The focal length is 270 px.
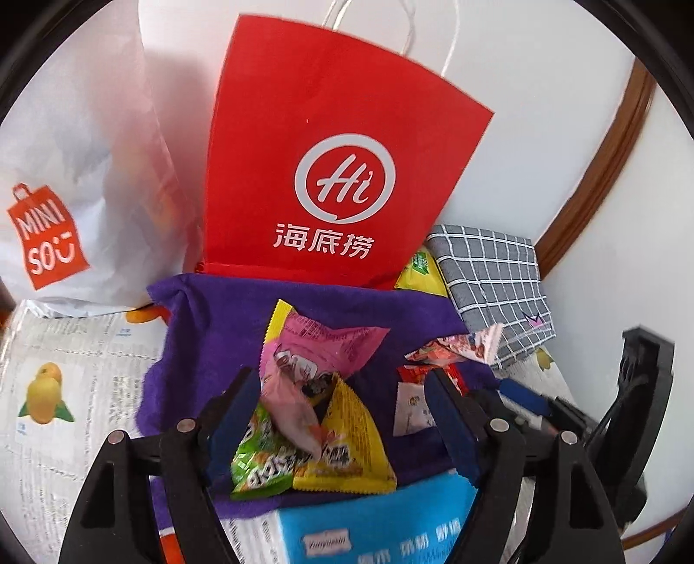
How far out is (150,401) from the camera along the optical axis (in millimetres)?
145

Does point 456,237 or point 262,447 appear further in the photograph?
point 456,237

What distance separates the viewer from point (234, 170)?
173 mm

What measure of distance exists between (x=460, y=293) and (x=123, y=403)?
40.0cm

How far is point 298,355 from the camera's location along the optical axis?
18.6 cm

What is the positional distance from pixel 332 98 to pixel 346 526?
0.274m

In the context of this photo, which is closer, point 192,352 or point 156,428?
point 156,428

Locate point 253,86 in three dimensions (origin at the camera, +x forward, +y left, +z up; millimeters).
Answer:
(126, 58, 141)

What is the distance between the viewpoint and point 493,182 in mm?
364

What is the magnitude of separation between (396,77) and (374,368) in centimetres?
26.8

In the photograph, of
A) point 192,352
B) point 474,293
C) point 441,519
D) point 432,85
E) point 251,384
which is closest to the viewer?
point 251,384

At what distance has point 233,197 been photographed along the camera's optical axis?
0.190 m

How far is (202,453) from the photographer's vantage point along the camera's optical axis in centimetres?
6.1

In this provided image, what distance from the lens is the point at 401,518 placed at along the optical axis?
0.123 meters

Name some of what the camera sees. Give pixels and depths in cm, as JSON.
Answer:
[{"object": "purple cloth", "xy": [217, 330], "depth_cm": 23.9}, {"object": "yellow packet", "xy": [347, 438], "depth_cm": 16.0}, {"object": "red paper bag", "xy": [330, 130], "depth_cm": 16.6}, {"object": "pink packet", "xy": [321, 347], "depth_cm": 19.7}, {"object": "blue box", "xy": [378, 521], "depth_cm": 12.0}, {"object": "green packet", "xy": [256, 464], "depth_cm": 14.3}]

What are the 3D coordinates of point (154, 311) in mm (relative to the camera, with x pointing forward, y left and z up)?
(227, 194, -11)

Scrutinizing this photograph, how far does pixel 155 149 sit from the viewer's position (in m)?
0.159

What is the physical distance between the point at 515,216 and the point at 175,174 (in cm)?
56.8
